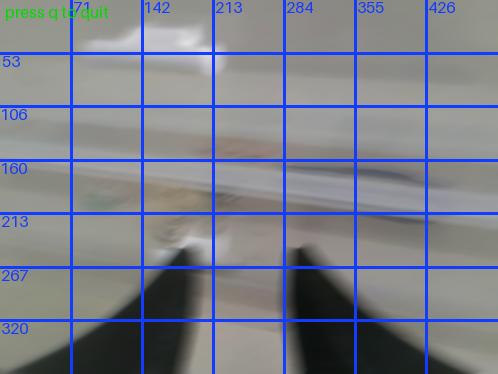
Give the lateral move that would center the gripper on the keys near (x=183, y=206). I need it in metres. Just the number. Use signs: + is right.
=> -0.031
